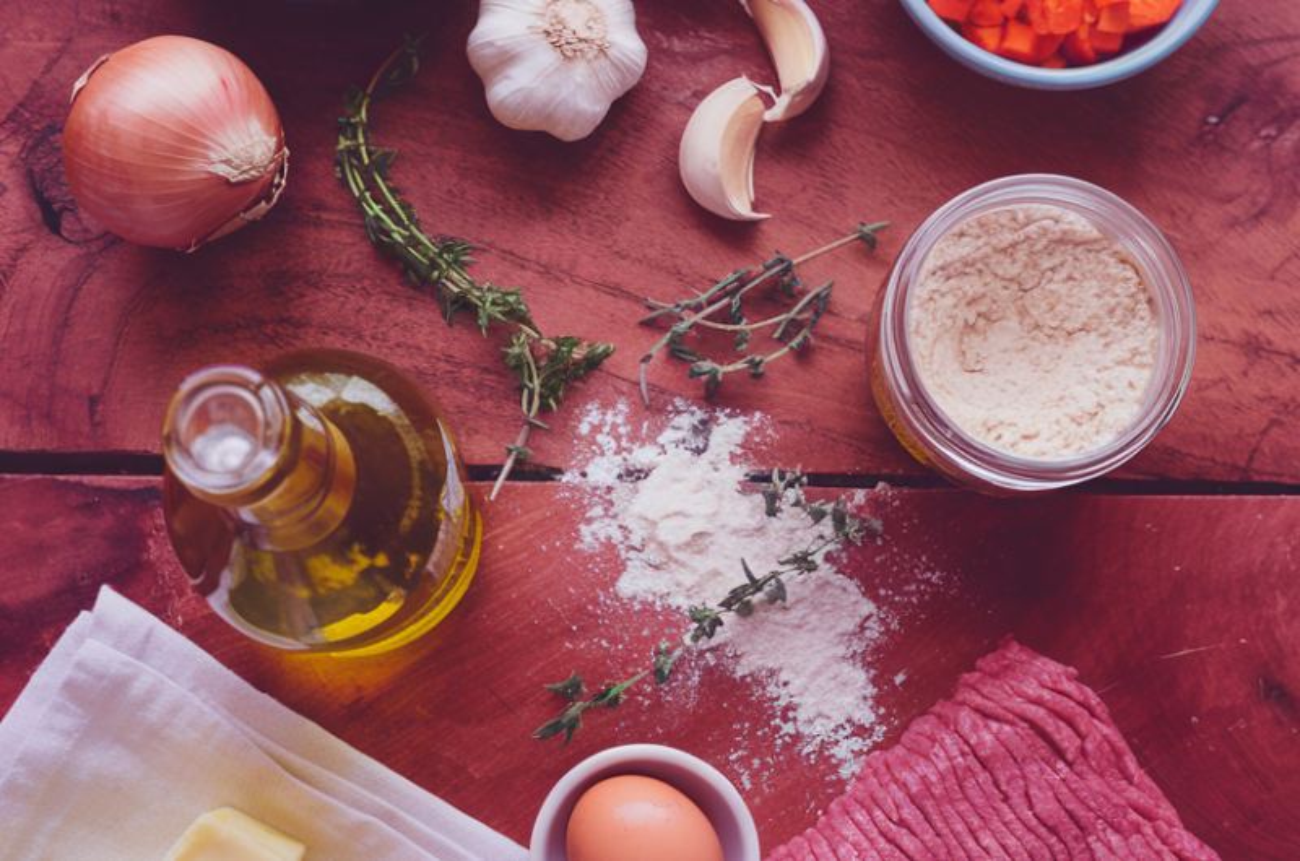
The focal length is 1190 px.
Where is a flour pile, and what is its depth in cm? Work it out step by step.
Location: (704, 556)
Edges: (593, 410), (876, 738)
Size in the image = √((876 − 593)² + (738 − 410)²) = 433 px
Real size ≈ 13.8 cm
Depth = focal length × real size ÷ size in the image = 1190 × 13.8 ÷ 433 = 37.9 cm
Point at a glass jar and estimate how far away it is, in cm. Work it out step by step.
Location: (953, 437)
Edges: (894, 431), (1170, 246)
Size in the image = √((1170 − 894)² + (431 − 246)²) = 332 px
Real size ≈ 9.7 cm
Depth = focal length × real size ÷ size in the image = 1190 × 9.7 ÷ 332 = 34.8 cm
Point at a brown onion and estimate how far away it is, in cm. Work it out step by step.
Location: (173, 143)
Edges: (69, 117), (286, 171)
Size in the image = √((286 − 69)² + (171 − 117)²) = 224 px
Real size ≈ 6.4 cm
Depth = focal length × real size ÷ size in the image = 1190 × 6.4 ÷ 224 = 34.0 cm
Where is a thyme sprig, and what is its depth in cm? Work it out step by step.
Location: (452, 262)
Edges: (345, 96), (553, 408)
Size in the image = √((553 − 345)² + (408 − 96)²) = 375 px
Real size ≈ 11.7 cm
Depth = focal length × real size ÷ size in the image = 1190 × 11.7 ÷ 375 = 37.1 cm
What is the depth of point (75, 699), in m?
0.360
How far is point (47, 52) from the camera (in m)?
0.376
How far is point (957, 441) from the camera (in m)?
0.340
